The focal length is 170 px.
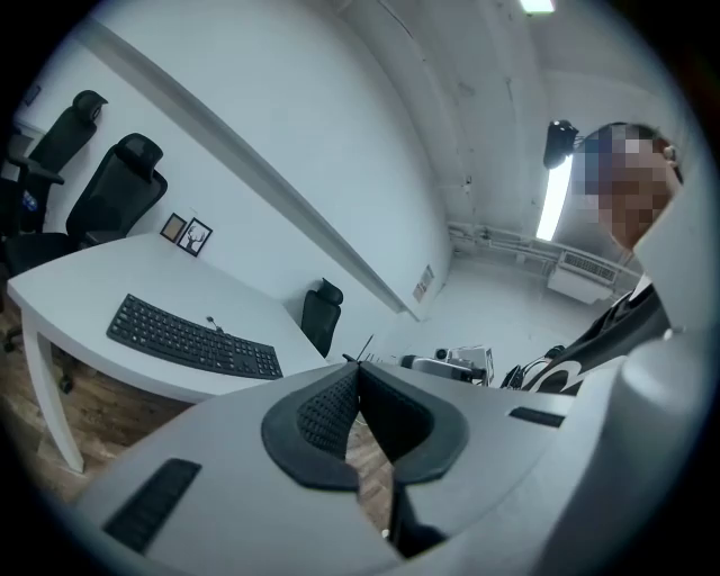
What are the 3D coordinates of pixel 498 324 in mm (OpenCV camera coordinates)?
(2151, 594, 2148)

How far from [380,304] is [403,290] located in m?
0.337

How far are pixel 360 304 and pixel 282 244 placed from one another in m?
1.031

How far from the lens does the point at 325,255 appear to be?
4.589ft

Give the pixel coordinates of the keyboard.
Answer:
[192, 339]

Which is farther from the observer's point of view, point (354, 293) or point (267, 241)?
point (354, 293)

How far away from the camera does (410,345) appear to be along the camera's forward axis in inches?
107.67

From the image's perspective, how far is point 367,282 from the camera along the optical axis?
71.78 inches

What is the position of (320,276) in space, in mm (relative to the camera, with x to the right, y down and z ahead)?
(-333, -85, 1420)

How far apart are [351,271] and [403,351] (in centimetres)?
193.4

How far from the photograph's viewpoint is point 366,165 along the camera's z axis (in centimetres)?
121.9

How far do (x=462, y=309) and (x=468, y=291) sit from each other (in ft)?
1.119

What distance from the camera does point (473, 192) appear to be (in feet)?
5.743

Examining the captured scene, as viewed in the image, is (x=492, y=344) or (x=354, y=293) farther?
(x=492, y=344)

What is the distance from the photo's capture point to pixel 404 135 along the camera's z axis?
1342mm

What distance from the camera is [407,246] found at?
1.896m

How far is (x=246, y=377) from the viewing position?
330mm

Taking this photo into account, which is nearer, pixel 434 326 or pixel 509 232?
pixel 509 232
